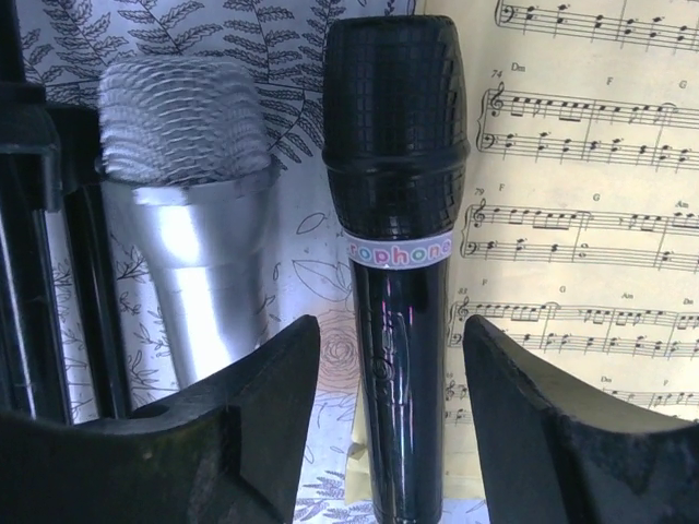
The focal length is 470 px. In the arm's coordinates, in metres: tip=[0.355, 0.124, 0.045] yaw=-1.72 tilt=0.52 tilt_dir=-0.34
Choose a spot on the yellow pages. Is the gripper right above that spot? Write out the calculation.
Yellow pages: pixel (668, 218)
Where the gripper would land: (389, 318)
Offset right in the picture ≈ 0.117 m
Offset up in the picture ≈ 0.021 m
Picture right, in the arm's axes = (cos(yaw), sin(yaw)) = (cos(-1.72), sin(-1.72)) = (-0.149, -0.989)
Picture up, in the arm's axes = (-sin(yaw), cos(yaw)) = (0.989, -0.149)
Move = offset right × picture right + offset up × picture up = 0.117 × (-0.149, -0.989) + 0.021 × (0.989, -0.149) = (0.003, -0.119) m
New position = tip + move = (0.355, 0.124) + (0.003, -0.119) = (0.358, 0.005) m
Distance to move = √(0.003² + (-0.119)²) = 0.119 m
Lined up (within 0.02 m)? 0.119 ≥ 0.02, so no
